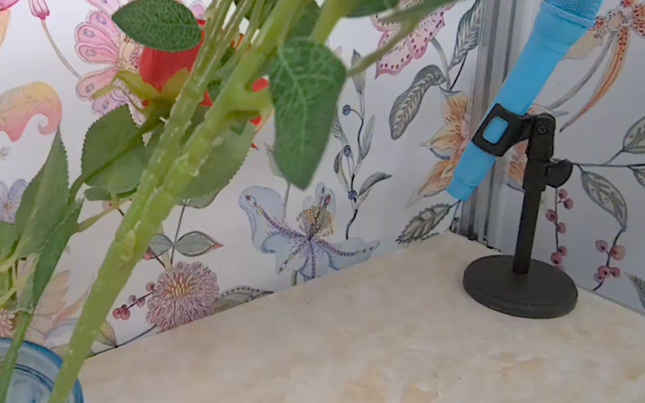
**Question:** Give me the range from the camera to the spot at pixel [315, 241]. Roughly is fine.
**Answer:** Roughly 28 in.

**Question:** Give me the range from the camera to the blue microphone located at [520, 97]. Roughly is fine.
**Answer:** Roughly 25 in.

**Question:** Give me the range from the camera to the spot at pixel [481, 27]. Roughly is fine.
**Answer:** Roughly 32 in.

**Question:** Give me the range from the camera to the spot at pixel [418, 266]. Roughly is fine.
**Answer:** Roughly 29 in.

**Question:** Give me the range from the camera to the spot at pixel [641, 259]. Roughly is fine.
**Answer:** Roughly 30 in.

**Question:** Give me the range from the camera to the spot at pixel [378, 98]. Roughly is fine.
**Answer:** Roughly 28 in.

